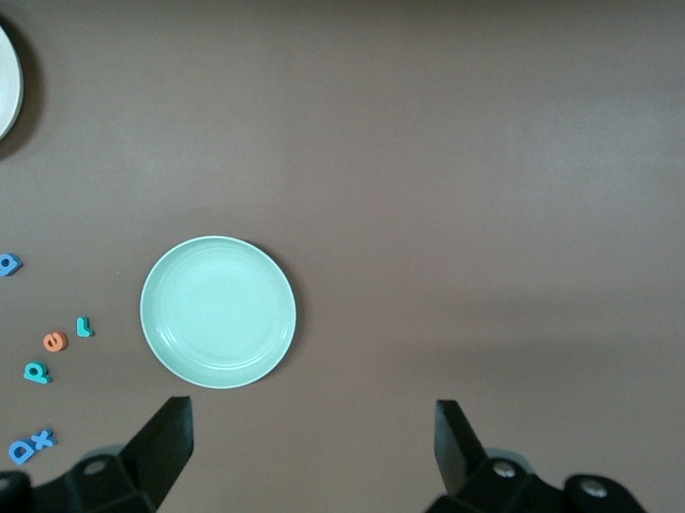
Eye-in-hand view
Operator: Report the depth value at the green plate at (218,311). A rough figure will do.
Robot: In this image, the depth of the green plate at (218,311) is roughly 55 cm.
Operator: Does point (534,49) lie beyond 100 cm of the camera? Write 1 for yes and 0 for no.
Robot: 0
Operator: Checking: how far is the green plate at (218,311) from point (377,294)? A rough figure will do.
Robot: Taking depth into account, the green plate at (218,311) and point (377,294) are 21 cm apart.
